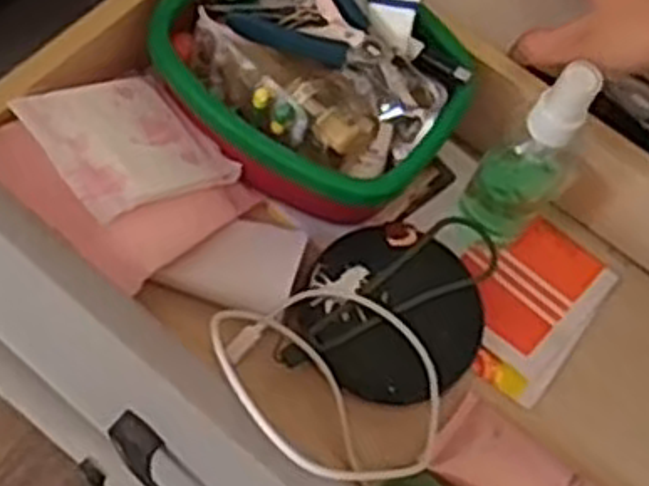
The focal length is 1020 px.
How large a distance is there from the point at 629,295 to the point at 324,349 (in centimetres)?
18.0

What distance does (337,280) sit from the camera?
0.505 m

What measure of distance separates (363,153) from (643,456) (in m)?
0.209

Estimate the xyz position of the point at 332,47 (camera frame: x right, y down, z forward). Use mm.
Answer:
(4, -96, 498)

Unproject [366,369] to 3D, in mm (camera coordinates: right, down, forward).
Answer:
(20, 61, 498)

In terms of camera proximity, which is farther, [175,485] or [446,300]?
[446,300]

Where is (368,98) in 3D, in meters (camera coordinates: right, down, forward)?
(0.021, -0.071, 0.501)

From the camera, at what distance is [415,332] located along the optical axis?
1.606 feet

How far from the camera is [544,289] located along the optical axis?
1.821ft

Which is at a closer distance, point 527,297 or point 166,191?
point 166,191

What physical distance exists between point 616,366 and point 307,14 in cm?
24.4

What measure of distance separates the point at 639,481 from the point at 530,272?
0.388 feet

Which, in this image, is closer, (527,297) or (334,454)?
(334,454)

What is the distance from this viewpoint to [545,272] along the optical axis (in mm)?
561

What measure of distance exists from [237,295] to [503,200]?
151 millimetres

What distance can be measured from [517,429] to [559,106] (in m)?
0.165

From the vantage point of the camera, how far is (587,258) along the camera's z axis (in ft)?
1.868

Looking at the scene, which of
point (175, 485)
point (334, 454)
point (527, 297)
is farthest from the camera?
point (527, 297)

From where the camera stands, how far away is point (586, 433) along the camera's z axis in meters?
0.527

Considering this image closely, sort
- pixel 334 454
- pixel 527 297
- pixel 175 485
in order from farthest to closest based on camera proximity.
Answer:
pixel 527 297 → pixel 334 454 → pixel 175 485

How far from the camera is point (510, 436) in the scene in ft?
1.685

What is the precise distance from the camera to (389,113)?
1.605 ft

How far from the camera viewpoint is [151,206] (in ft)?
1.570
